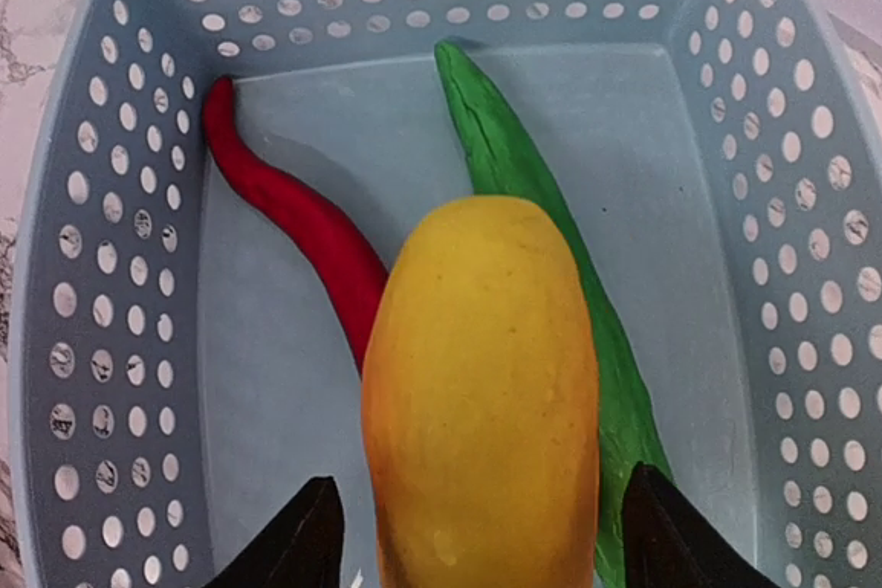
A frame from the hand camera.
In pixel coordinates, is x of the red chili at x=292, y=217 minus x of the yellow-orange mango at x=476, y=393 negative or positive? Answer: negative
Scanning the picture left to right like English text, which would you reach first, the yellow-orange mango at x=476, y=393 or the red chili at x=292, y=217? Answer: the red chili
